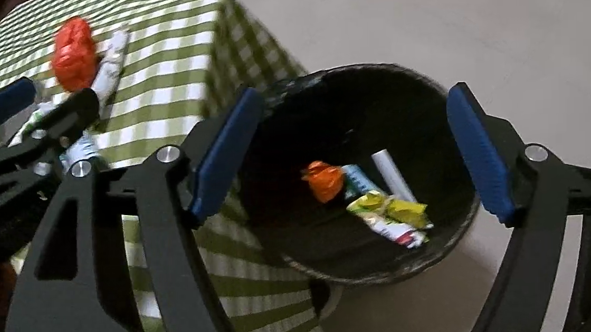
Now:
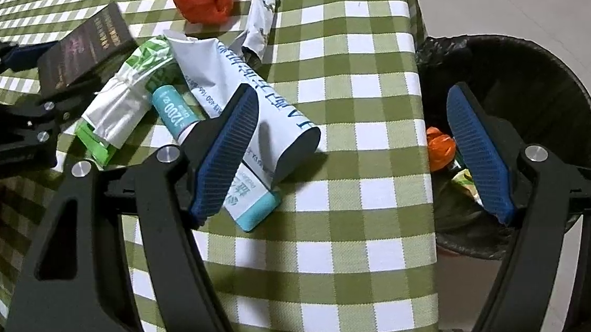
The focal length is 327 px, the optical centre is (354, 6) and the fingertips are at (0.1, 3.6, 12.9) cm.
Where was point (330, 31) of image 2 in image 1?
[146, 89]
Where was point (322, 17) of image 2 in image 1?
[144, 78]
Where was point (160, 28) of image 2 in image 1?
[56, 99]
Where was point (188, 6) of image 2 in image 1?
[62, 80]
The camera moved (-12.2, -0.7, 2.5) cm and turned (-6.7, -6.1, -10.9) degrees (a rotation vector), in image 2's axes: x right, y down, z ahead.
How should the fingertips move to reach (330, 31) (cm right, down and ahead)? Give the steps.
Match in image 1: (146, 89)
Lens distortion: too large to triangulate
Estimated depth ≈ 19.1 cm
Right of the camera = (x - centre x) * depth / focal length = (330 - 354) * 19.1 / 327 = -1.4 cm
Down from the camera = (y - centre y) * depth / focal length = (31 - 6) * 19.1 / 327 = 1.5 cm
Offset = (right, down, depth) - fingertips = (-1.4, 1.5, 19.1) - (0.1, 3.6, 12.9) = (-1.5, -2.1, 6.2) cm
Between the fingers? no
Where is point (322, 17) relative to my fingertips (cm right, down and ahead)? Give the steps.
Match in image 1: (144, 78)
Lens distortion: too large to triangulate
Estimated depth ≈ 20.1 cm
Right of the camera = (x - centre x) * depth / focal length = (322 - 354) * 20.1 / 327 = -2.0 cm
Down from the camera = (y - centre y) * depth / focal length = (17 - 6) * 20.1 / 327 = 0.7 cm
Offset = (right, down, depth) - fingertips = (-2.0, 0.7, 20.1) - (0.1, 3.6, 12.9) = (-2.1, -2.9, 7.2) cm
Between the fingers? no
